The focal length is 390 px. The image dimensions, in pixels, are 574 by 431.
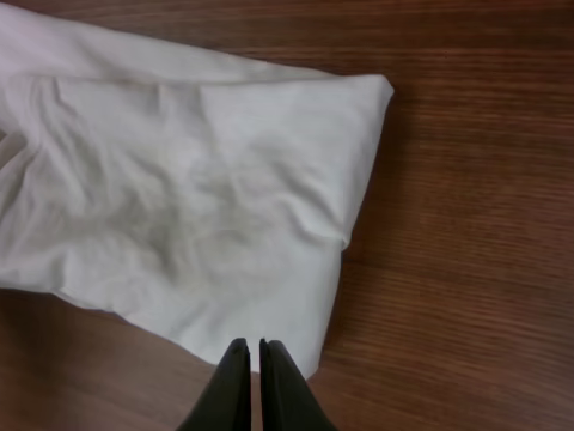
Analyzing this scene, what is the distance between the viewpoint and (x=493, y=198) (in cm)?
17.1

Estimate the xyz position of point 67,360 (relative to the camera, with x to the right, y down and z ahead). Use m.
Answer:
(-0.158, 0.105, 0.269)

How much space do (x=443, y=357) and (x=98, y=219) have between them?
0.666 feet

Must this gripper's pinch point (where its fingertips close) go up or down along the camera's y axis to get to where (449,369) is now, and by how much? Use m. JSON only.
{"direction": "down", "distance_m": 0.039}

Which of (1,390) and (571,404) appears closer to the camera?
(571,404)

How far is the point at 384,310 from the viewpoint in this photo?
0.193 meters

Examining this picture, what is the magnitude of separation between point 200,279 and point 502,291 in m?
0.148

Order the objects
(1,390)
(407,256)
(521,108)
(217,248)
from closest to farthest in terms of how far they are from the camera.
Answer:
(521,108) < (407,256) < (217,248) < (1,390)

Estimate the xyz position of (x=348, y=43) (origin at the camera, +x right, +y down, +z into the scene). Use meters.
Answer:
(0.028, -0.078, 0.176)

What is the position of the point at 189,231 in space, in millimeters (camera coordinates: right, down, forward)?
(-55, 9, 214)

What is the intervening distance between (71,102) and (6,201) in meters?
0.087

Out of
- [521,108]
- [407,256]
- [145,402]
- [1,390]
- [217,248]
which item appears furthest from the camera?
[1,390]

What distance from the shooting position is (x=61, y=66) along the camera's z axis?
0.224 metres

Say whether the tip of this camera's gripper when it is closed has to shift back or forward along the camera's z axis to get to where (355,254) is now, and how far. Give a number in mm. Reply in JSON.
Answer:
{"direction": "forward", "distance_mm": 98}

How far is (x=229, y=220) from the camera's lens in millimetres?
205

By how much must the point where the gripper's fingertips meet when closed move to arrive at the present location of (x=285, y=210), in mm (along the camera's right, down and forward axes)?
(5, -37, 99)

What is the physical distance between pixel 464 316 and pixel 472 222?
0.044 meters

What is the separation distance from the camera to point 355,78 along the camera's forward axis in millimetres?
168

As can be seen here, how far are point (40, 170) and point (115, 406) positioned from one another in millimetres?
169

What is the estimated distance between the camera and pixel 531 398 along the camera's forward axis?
7.10 inches

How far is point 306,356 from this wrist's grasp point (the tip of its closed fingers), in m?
0.111

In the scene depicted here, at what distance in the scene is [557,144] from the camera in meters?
0.160

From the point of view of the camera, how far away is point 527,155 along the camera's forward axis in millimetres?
164

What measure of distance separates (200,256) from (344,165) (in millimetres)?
94

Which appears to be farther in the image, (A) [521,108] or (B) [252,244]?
(B) [252,244]

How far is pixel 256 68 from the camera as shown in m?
0.187

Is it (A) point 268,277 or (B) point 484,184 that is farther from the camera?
(A) point 268,277
